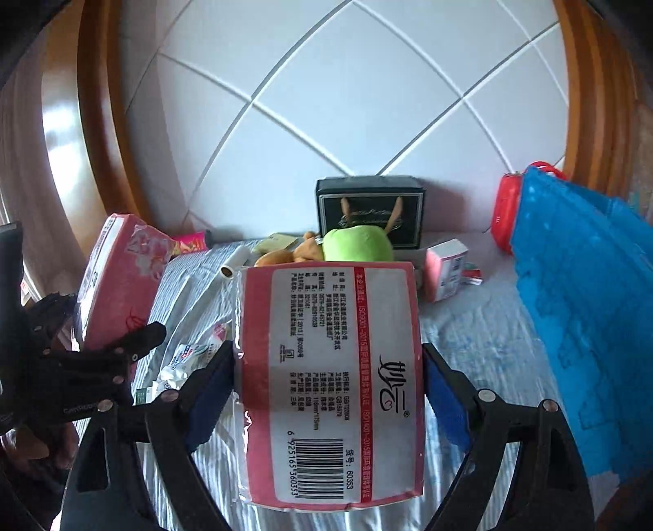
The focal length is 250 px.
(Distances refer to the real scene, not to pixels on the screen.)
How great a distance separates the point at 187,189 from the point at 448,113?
2.762 feet

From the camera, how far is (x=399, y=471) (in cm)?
7.8

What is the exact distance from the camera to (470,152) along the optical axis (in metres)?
0.602

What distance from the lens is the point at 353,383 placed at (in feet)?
0.311

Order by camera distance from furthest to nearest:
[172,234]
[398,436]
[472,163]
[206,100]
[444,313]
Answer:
[172,234] → [472,163] → [206,100] → [444,313] → [398,436]

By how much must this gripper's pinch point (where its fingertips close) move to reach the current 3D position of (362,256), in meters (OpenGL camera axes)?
(0.064, 0.073, -0.319)

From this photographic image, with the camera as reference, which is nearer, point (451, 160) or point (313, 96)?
point (313, 96)

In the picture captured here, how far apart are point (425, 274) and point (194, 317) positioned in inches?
20.83

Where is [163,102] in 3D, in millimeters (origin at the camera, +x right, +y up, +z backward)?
(-509, 543, -514)

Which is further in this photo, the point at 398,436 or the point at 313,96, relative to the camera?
the point at 313,96

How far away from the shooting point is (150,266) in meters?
0.140

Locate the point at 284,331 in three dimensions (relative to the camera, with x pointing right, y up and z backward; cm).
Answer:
(-1.7, -2.3, -10.2)

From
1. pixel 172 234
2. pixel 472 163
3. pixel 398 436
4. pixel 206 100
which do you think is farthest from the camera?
pixel 172 234

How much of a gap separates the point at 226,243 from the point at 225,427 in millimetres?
653

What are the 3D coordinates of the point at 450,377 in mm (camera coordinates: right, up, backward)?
(48, -39, -82)

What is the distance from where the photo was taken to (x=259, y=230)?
0.806 m

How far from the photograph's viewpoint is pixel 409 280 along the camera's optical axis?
4.39 inches

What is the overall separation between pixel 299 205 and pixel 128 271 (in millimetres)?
660

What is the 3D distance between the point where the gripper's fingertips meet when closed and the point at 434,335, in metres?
0.384

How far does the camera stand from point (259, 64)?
481mm

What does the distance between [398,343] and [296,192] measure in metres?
0.694

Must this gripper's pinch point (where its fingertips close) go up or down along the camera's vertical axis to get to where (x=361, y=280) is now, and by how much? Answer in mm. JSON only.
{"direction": "up", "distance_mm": 35}

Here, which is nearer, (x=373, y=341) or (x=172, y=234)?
(x=373, y=341)

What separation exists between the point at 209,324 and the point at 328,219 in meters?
0.386

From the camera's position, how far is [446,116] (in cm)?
54.7

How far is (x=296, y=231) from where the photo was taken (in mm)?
805

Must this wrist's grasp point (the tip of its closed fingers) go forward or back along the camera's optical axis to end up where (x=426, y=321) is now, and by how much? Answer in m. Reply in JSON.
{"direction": "forward", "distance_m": 0.345}
